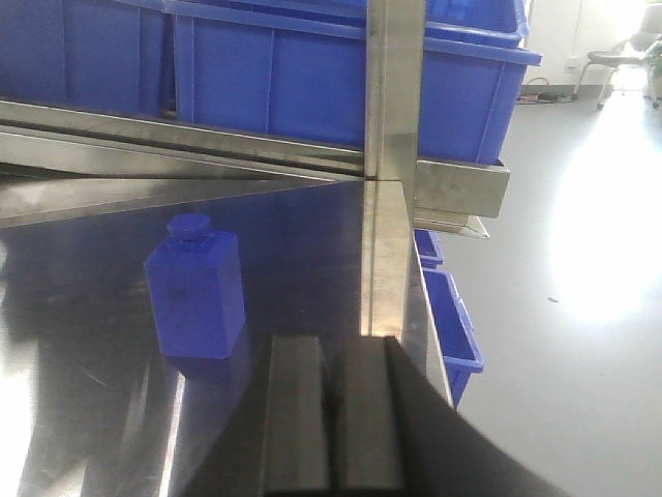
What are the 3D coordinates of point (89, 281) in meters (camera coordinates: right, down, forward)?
(-0.194, 0.041, 0.418)

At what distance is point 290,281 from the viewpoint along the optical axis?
413 mm

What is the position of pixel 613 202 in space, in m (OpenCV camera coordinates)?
(1.367, -0.133, 2.477)

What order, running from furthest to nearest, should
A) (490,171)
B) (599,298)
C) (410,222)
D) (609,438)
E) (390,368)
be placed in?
(599,298) > (609,438) > (490,171) > (410,222) > (390,368)

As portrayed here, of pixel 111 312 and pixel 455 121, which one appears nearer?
pixel 111 312

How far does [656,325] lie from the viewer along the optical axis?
1.587 metres

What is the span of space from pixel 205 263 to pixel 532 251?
1.972 metres

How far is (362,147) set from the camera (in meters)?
0.675

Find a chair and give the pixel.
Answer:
(610,62)

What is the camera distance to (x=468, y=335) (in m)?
1.002

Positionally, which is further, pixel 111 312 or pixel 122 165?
pixel 122 165

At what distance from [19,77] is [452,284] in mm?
902

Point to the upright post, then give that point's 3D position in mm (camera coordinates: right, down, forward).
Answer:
(387, 156), at (70, -87, 609)

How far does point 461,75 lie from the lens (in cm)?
62.6

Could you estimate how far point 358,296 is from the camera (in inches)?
15.38

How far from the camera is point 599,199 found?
2.523 m

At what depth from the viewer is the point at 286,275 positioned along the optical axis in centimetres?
42.0

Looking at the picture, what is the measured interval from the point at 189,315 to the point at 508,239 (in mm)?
2020

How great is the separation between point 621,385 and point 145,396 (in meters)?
1.401
